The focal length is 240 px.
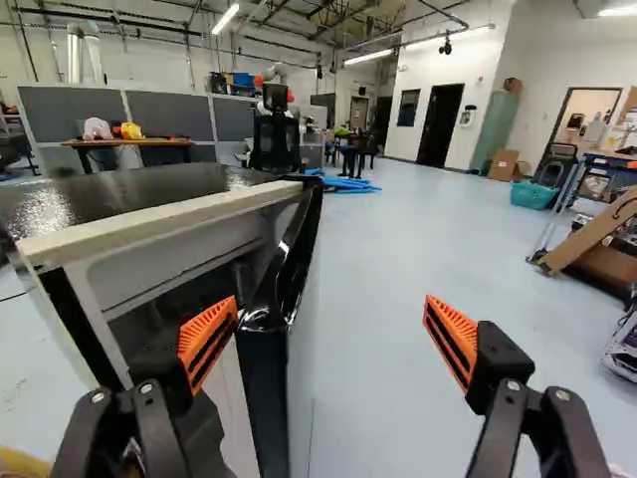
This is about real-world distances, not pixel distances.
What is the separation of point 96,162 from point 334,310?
9.890ft

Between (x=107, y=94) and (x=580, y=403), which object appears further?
(x=107, y=94)

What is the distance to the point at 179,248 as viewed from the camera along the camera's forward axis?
1.332ft

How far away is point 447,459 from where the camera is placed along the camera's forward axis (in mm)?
693

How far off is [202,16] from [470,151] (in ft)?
24.863

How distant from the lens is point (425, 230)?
2.420 m

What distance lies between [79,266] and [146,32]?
27.450ft

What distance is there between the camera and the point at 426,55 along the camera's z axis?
6.295 meters

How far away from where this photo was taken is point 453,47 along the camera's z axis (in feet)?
18.853

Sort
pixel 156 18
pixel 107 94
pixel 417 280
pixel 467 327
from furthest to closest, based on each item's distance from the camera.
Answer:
pixel 156 18 → pixel 107 94 → pixel 417 280 → pixel 467 327

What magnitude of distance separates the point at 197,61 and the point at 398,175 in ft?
20.344

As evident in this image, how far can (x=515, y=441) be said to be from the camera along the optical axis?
82 mm

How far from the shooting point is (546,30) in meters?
4.909

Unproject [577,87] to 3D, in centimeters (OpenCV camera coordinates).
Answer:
(528.7, -345.0, 479.0)

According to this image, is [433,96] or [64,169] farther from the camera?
[433,96]

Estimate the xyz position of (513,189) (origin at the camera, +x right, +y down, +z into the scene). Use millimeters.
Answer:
(2846, -925, 3621)

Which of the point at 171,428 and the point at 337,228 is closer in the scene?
the point at 171,428

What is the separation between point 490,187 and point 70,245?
588.0cm

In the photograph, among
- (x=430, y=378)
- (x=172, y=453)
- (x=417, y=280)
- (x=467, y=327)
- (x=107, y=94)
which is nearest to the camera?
(x=172, y=453)

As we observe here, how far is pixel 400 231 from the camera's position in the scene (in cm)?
233.9

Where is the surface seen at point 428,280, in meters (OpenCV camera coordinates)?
(0.664, 0.204, 1.573)

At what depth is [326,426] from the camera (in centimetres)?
76.1

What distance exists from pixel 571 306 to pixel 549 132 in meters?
6.068
